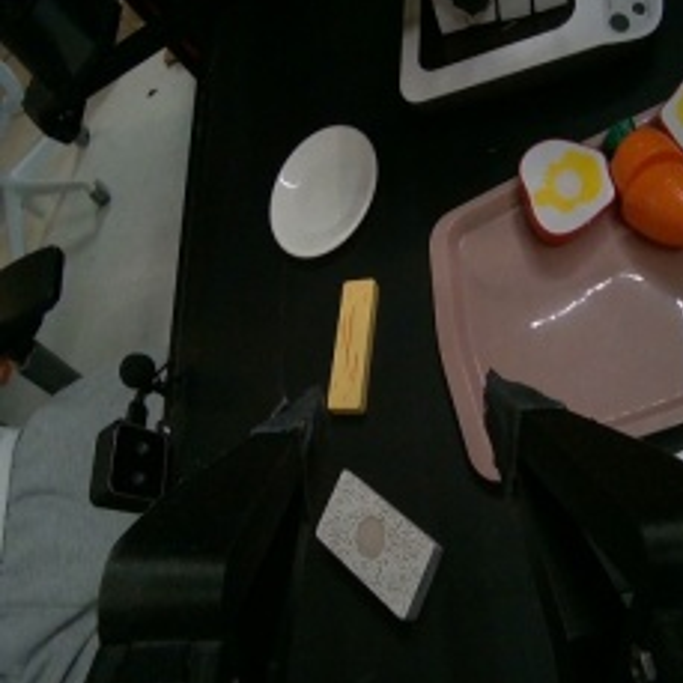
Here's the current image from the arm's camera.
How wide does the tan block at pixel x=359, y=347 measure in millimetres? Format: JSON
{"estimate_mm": 28}

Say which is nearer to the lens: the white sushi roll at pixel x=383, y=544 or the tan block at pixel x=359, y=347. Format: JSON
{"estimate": "white sushi roll"}

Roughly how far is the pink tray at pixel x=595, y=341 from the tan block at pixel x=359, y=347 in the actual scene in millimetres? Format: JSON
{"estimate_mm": 158}

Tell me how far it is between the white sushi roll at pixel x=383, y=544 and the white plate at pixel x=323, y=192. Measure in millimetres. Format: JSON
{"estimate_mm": 240}

